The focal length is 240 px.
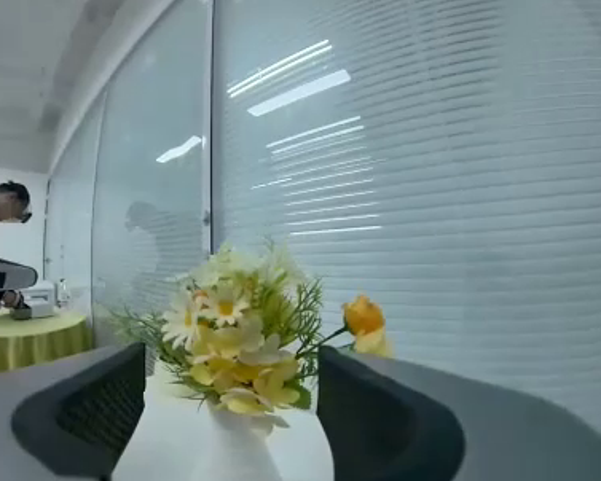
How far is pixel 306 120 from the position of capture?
0.431 m

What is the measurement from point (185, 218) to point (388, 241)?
0.504 meters

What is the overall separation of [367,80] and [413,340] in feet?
1.372

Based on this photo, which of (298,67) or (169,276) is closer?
(298,67)

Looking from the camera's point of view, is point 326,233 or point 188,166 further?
point 188,166

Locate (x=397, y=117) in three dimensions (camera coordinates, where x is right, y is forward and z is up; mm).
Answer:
(160, 356, 188)

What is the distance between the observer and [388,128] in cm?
36.4

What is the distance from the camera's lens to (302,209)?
0.442 m

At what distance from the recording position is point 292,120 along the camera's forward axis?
0.446 metres

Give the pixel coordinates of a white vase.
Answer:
(223, 478)

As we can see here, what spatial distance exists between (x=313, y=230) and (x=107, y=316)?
3.520ft

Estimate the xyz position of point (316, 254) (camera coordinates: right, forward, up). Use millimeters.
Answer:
(28, 429, -24)

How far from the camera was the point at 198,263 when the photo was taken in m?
0.579

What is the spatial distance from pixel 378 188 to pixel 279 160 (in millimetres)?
199

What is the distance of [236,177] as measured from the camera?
518mm

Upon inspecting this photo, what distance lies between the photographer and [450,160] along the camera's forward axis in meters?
0.325

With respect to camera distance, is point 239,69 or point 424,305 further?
point 239,69

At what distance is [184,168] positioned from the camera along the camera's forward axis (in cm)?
61.0
